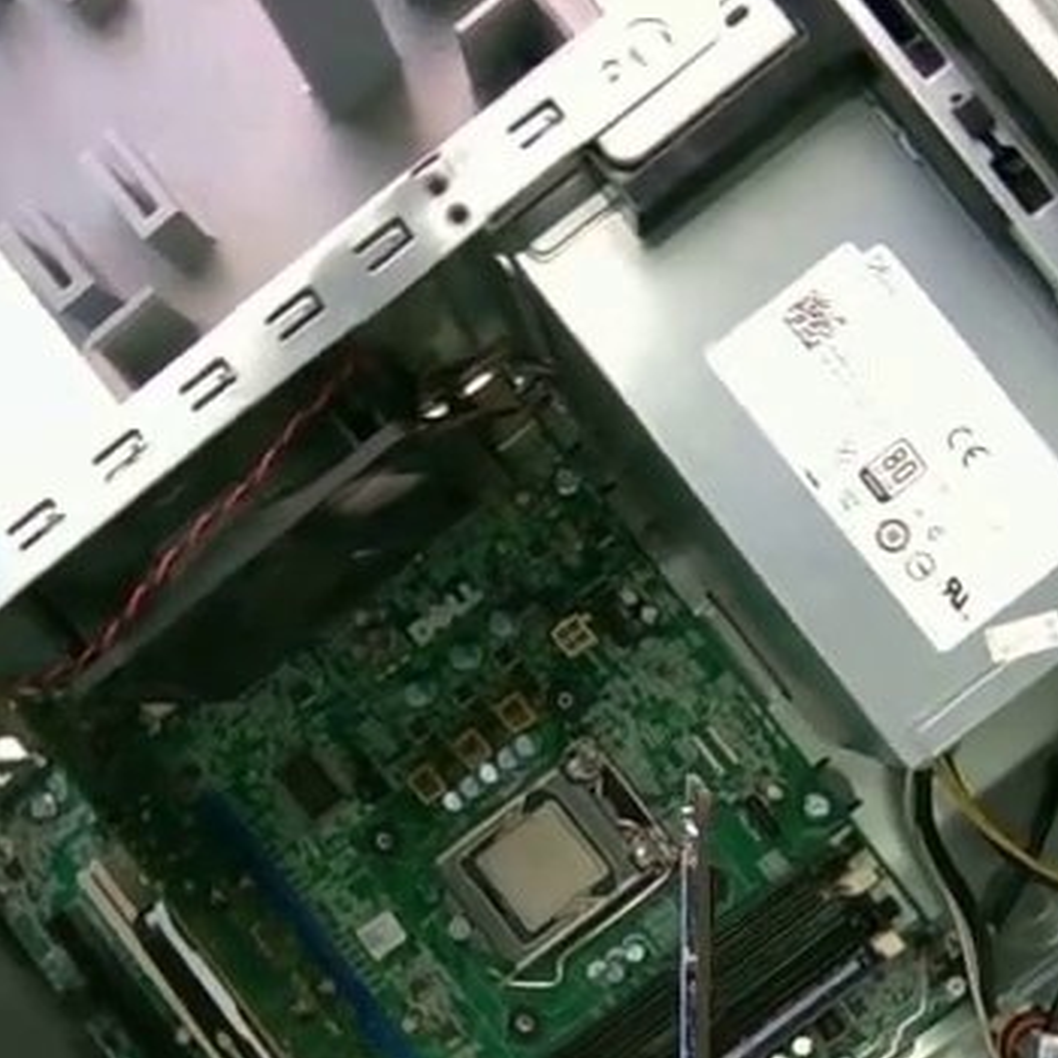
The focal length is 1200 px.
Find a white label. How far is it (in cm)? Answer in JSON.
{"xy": [853, 376], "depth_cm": 24.2}
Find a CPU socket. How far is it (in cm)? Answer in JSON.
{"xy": [572, 847], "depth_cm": 38.1}
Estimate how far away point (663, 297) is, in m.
0.244
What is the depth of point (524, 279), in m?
0.249
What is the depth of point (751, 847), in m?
0.385
